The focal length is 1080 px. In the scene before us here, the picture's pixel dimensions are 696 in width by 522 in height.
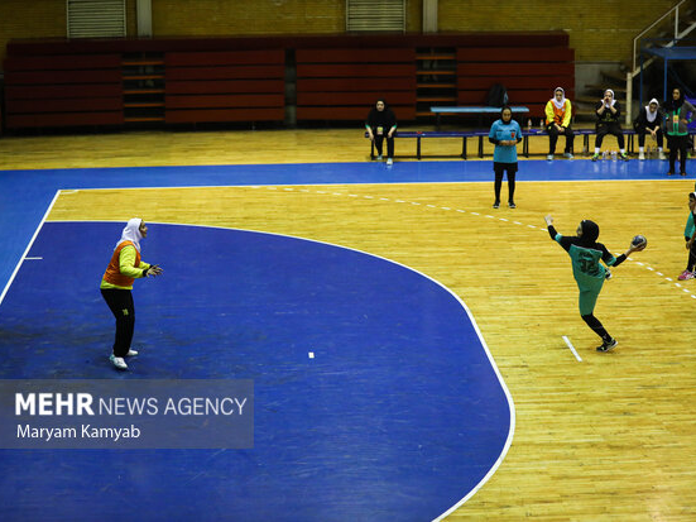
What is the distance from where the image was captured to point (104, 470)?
9880mm

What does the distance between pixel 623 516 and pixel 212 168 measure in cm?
1746

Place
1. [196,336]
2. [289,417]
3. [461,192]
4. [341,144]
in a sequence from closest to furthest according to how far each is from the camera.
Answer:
[289,417], [196,336], [461,192], [341,144]

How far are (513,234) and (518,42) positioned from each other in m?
14.5

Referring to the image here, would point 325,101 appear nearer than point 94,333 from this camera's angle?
No

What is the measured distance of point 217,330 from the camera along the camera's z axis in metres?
13.7

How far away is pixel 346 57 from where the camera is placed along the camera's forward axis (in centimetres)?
3132

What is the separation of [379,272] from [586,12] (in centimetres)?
1898

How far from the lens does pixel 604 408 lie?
1112cm

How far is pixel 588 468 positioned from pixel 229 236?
9.83m

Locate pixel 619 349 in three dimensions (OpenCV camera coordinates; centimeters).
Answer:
(324, 105, 1286)

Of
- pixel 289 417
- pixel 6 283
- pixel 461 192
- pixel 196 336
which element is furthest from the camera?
pixel 461 192

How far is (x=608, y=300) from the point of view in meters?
14.8

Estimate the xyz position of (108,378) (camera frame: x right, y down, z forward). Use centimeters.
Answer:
(-267, 131, 1209)

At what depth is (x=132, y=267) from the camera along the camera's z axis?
12008 millimetres

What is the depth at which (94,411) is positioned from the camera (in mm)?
11199

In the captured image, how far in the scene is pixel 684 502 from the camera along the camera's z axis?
29.9 ft

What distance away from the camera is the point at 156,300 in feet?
49.3

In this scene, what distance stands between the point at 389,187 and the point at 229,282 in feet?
24.1

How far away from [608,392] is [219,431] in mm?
4161

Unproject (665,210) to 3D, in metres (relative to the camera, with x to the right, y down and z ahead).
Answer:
(5.88, -0.94, 19.99)

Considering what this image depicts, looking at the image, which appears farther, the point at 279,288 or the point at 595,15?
the point at 595,15
